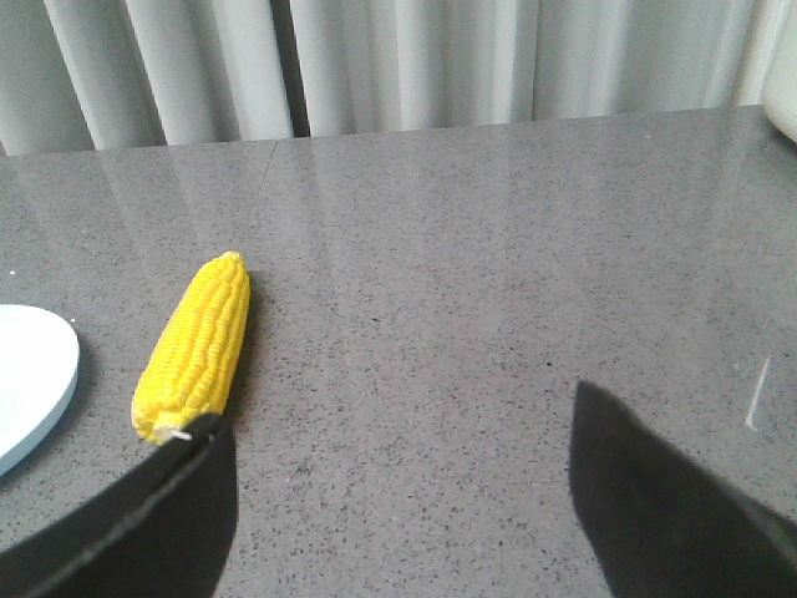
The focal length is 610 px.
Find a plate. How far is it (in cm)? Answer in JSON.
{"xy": [40, 351], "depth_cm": 42.7}
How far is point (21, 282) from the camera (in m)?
0.515
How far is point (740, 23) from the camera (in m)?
0.679
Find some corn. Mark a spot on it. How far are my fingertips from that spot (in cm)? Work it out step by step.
Where the fingertips would meet: at (410, 452), depth ~ 11.7 cm
Corn: at (187, 379), depth ~ 34.2 cm
Forward = object depth - fingertip depth = 34.2 - 11.7 = 22.5 cm
Right of the fingertips ~ -11.8 cm
Down from the fingertips ~ 2.1 cm
Total distance = sqrt(forward**2 + right**2 + down**2) = sqrt(22.5**2 + (-11.8)**2 + 2.1**2) = 25.5 cm
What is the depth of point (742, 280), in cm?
45.6
